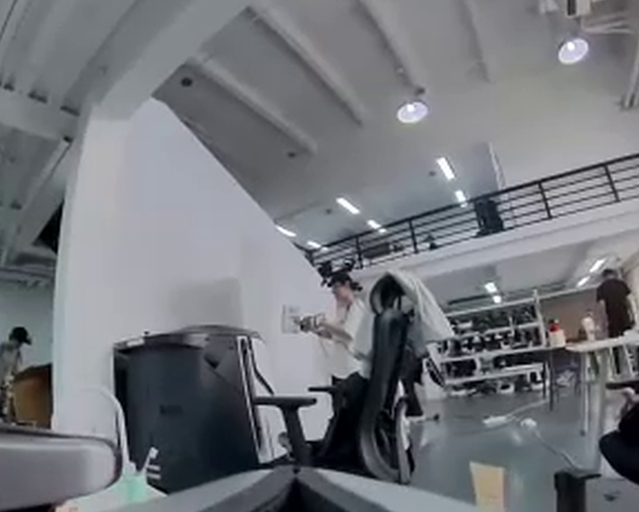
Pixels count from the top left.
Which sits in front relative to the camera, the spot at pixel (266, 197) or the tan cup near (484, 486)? The tan cup near (484, 486)
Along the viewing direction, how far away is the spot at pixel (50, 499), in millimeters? Roughly 97 millimeters
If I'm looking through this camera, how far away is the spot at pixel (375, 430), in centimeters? Roughly 105.6 centimeters
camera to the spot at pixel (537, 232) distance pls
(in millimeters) Roughly 4652 millimeters
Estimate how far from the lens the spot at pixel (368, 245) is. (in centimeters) Roughly 671.4 centimeters
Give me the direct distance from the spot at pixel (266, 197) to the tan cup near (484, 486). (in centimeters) Roughly 755.1 centimeters
